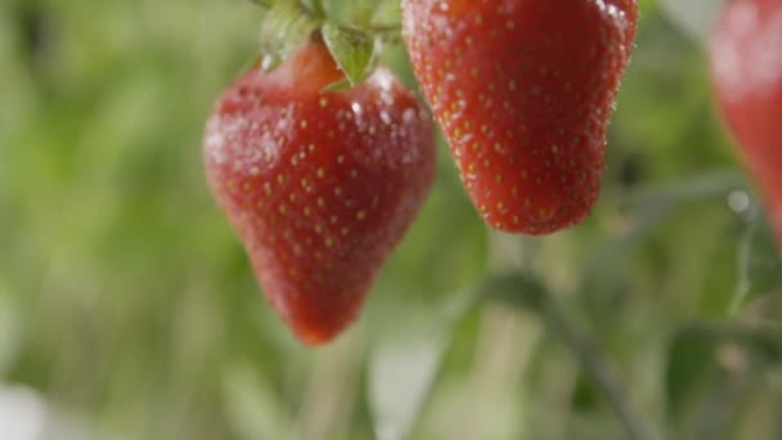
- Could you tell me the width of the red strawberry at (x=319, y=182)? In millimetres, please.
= 33
